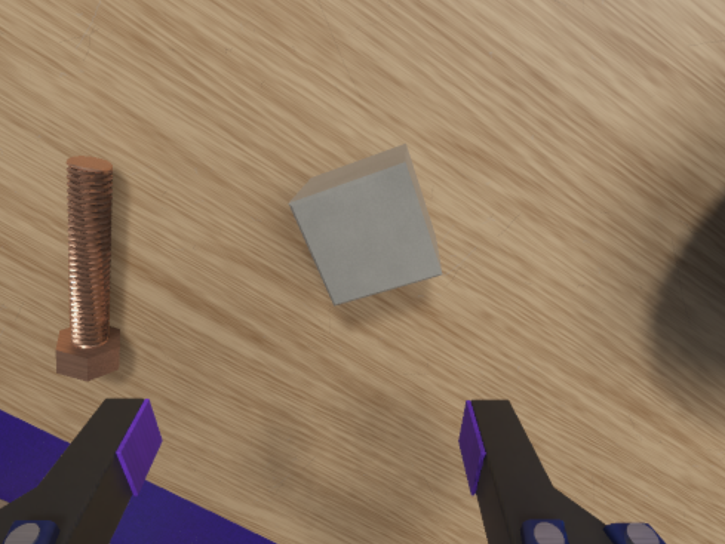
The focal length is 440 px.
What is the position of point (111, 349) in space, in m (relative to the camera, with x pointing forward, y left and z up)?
(0.257, 0.146, -0.045)

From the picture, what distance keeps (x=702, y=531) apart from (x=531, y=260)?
24.2 centimetres

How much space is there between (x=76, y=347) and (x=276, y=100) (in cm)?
17.9

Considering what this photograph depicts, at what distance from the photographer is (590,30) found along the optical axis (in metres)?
0.19

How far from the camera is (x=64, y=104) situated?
8.64 inches

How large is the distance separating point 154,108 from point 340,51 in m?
0.10

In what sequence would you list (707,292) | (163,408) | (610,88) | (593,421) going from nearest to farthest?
(610,88)
(707,292)
(593,421)
(163,408)

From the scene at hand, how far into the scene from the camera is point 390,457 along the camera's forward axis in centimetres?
29.7

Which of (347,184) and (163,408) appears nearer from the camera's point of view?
(347,184)

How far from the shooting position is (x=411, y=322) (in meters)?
0.25

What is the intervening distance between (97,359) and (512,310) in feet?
0.77

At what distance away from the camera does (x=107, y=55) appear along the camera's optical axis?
0.683 feet

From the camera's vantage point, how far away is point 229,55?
203 mm

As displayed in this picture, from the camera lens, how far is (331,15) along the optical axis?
0.19 metres

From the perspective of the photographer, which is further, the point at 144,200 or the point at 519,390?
the point at 519,390

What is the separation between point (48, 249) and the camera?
25.5 centimetres

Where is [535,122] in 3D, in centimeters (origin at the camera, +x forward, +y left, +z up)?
(20.3, -8.0, 6.9)

